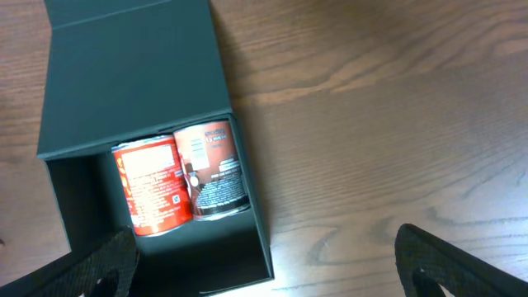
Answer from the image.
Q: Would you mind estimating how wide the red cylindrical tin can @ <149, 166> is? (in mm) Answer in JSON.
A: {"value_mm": 62}
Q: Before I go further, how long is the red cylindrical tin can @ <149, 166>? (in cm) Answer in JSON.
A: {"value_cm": 10.0}
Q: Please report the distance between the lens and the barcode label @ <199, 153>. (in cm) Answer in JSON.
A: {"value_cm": 28.0}
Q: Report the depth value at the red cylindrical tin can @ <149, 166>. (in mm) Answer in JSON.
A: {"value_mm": 281}
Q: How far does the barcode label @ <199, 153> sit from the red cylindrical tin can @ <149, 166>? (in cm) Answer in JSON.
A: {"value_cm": 5.4}
